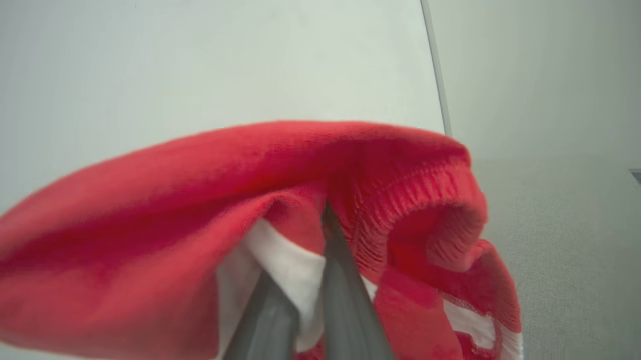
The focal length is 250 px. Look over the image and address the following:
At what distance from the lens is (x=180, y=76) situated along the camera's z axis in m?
0.349

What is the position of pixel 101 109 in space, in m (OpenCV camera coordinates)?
(-0.287, -0.116, 0.306)

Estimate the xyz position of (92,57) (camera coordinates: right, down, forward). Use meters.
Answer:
(-0.293, -0.180, 0.294)

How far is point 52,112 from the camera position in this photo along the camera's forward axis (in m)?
0.275

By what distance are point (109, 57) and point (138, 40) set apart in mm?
46

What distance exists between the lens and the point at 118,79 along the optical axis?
314 millimetres

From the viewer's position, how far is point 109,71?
30.8 cm

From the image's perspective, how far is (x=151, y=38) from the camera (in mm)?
331

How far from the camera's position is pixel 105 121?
309mm

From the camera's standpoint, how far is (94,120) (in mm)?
302

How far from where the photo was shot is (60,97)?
0.278 metres

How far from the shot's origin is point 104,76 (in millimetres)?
305

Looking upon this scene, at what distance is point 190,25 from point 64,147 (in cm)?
24.0

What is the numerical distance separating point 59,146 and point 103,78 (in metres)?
0.103

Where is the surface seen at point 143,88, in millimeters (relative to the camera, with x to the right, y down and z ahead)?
(-246, -152, 329)

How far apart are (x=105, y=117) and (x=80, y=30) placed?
109 mm
